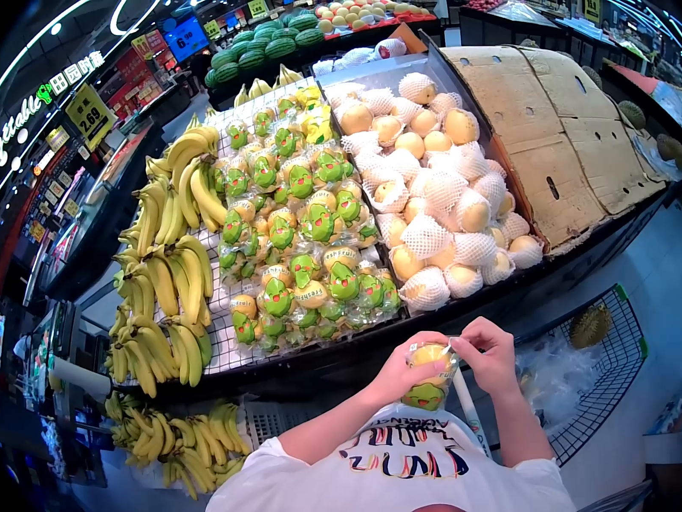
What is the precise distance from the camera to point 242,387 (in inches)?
34.40

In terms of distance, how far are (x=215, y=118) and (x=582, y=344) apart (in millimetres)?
1801

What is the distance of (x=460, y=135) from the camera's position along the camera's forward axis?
62.1cm

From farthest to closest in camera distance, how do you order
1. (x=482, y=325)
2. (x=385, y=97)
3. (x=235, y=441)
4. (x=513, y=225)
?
1. (x=235, y=441)
2. (x=385, y=97)
3. (x=513, y=225)
4. (x=482, y=325)

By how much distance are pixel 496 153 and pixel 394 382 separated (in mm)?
654

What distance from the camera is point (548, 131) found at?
66.9 cm

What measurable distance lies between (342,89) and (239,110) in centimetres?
42.2

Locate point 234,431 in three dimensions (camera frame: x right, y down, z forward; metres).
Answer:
(-0.414, 0.658, 0.773)

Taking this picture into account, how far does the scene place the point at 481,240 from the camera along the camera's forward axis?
0.54 metres

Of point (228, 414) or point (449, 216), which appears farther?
point (228, 414)

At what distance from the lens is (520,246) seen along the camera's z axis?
0.55 m

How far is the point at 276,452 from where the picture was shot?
1.087 feet

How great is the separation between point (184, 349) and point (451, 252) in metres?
0.79

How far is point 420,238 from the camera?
22.95 inches

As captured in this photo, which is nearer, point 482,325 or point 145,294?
point 482,325

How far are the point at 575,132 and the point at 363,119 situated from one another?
899 millimetres

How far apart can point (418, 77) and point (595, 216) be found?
76.6cm

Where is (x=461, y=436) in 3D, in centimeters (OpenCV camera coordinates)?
(20.5, 31.7, 34.3)

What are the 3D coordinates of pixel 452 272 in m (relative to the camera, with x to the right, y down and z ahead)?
(0.258, 0.039, 0.572)

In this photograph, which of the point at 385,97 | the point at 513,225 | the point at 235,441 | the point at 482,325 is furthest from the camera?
the point at 235,441

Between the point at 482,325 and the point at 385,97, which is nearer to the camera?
the point at 482,325

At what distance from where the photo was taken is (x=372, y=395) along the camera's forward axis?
342 millimetres

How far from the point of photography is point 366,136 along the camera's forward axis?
65.6 centimetres
